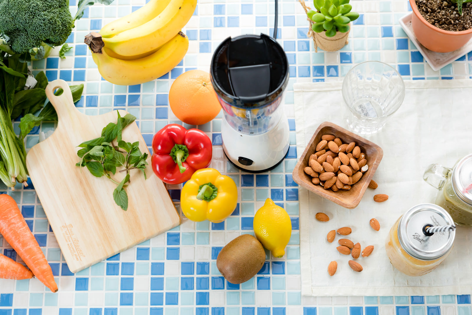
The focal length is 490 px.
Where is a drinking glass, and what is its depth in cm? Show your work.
Pixel: (371, 95)
Edges: (360, 133), (382, 62)
Size in pixels = sqrt((382 - 360)^2 + (133 - 62)^2) = 74 px
Physical size: about 11.9 cm
Distance from the camera = focal length * physical size / size in pixels = 490 * 11.9 / 74 = 78.8 cm
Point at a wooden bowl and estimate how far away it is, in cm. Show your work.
Pixel: (357, 187)
Edges: (293, 171), (380, 162)
Size in pixels = sqrt((380 - 293)^2 + (171 - 162)^2) = 87 px
Physical size: about 13.3 cm
Distance from the camera = focal length * physical size / size in pixels = 490 * 13.3 / 87 = 74.9 cm
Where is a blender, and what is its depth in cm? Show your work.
Pixel: (252, 101)
Edges: (245, 36), (258, 172)
Size in pixels = sqrt((258 - 245)^2 + (172 - 36)^2) = 137 px
Physical size: about 17.0 cm
Distance from the camera = focal length * physical size / size in pixels = 490 * 17.0 / 137 = 60.8 cm
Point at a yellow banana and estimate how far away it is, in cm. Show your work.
Pixel: (143, 63)
Edges: (100, 74), (186, 51)
Size in pixels = sqrt((186 - 100)^2 + (74 - 51)^2) = 89 px
Physical size: about 13.8 cm
Distance from the camera = focal length * physical size / size in pixels = 490 * 13.8 / 89 = 76.0 cm
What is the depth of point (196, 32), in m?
0.83
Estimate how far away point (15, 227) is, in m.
0.77
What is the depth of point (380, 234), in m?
0.77
